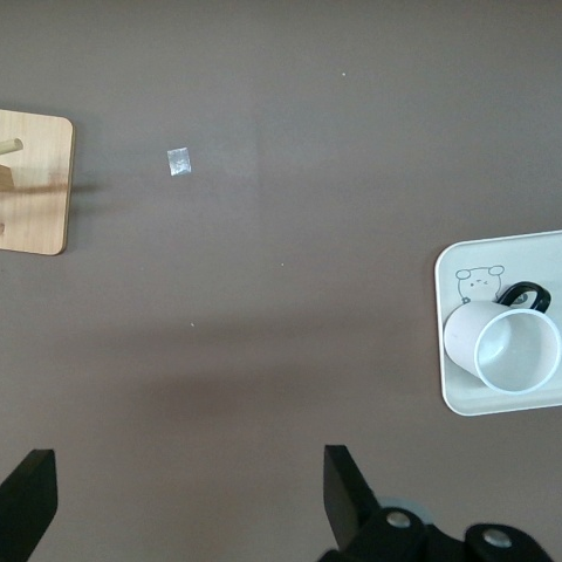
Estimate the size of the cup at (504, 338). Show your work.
Physical size ≈ 10.6 cm
Edges: (489, 301), (526, 393)
Size in pixels = √((526 − 489)² + (393 − 301)²) = 99 px
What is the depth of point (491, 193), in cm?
54.1
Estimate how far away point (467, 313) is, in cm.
52.8
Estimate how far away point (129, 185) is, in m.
0.537
